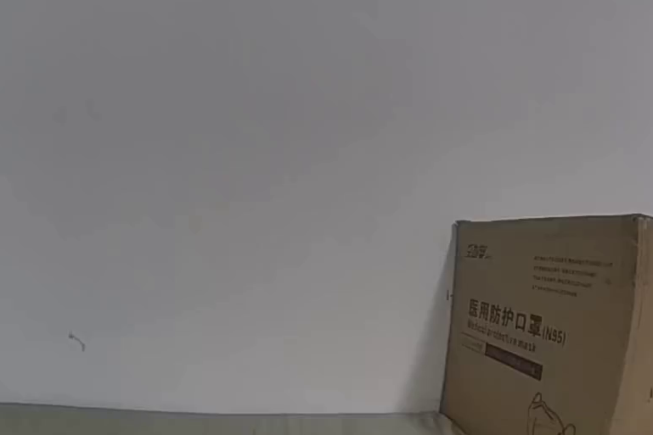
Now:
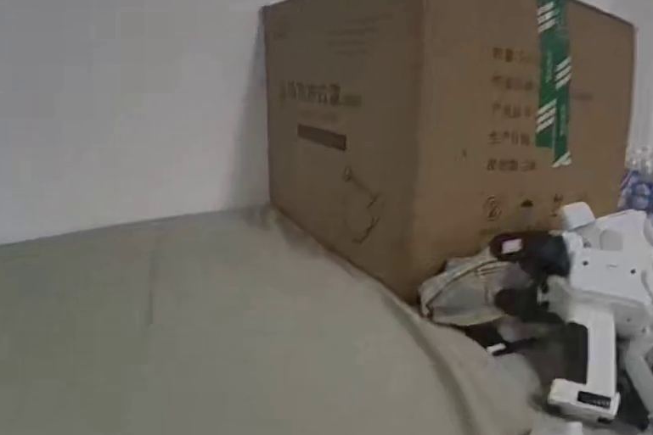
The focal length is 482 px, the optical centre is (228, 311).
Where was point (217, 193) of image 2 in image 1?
[393, 396]
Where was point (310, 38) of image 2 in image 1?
[510, 265]
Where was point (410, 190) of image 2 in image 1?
[605, 427]
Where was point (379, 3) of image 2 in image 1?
[592, 251]
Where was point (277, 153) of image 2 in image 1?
[456, 365]
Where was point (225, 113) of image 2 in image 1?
[413, 321]
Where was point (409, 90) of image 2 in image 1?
[616, 337]
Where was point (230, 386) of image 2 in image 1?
out of view
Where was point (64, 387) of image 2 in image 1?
out of view
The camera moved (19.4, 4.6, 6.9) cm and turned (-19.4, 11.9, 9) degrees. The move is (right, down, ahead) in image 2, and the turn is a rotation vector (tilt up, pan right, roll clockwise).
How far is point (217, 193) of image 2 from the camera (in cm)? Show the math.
Match in image 1: (393, 396)
Lens distortion: too large to triangulate
Depth ≈ 116.0 cm
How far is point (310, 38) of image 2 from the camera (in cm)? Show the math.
Match in image 1: (510, 265)
Lens distortion: too large to triangulate
Depth ≈ 81.8 cm
